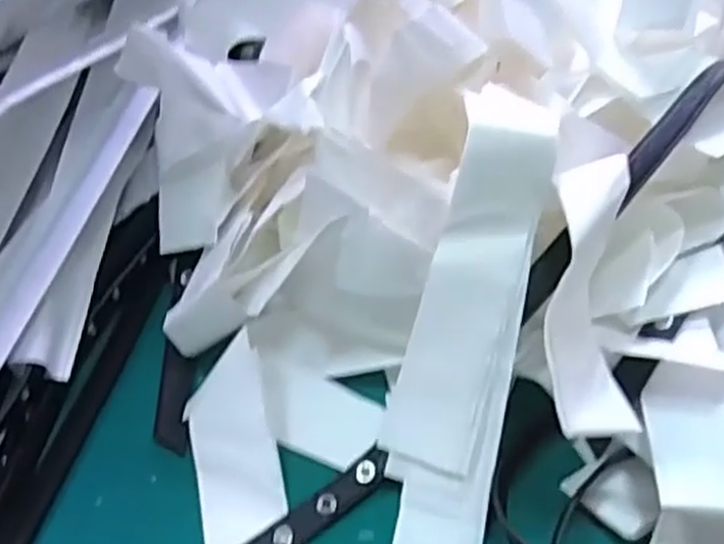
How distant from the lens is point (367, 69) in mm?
490

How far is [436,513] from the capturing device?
422 millimetres

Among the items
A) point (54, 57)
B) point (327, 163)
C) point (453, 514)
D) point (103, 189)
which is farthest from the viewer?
point (54, 57)

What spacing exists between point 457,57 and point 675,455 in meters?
0.287

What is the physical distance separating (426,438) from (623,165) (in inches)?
7.51

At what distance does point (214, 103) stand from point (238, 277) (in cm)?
10.9

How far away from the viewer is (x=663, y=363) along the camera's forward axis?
44.6 cm

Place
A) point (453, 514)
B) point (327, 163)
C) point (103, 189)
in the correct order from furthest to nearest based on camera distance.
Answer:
point (103, 189) → point (327, 163) → point (453, 514)

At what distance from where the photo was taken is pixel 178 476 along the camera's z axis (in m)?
0.450

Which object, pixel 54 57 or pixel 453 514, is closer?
pixel 453 514

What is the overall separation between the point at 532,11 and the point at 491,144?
0.195 meters

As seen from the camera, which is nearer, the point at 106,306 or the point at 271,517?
the point at 271,517

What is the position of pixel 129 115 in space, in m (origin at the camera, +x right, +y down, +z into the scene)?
(-0.162, -0.109, 0.546)

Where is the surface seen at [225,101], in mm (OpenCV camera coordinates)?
(-87, -108, 499)

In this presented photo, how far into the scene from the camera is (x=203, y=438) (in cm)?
45.0

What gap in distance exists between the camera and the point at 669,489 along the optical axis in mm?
394

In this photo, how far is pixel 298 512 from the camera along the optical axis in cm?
42.8

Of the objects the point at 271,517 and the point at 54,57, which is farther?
the point at 54,57

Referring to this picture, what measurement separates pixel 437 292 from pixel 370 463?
0.339 feet

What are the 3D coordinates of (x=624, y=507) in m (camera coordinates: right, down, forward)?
(0.140, 0.126, 0.422)

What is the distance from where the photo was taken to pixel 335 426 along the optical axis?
18.67 inches

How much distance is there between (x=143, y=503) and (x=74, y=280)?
0.147m

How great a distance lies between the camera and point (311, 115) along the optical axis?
46.8cm
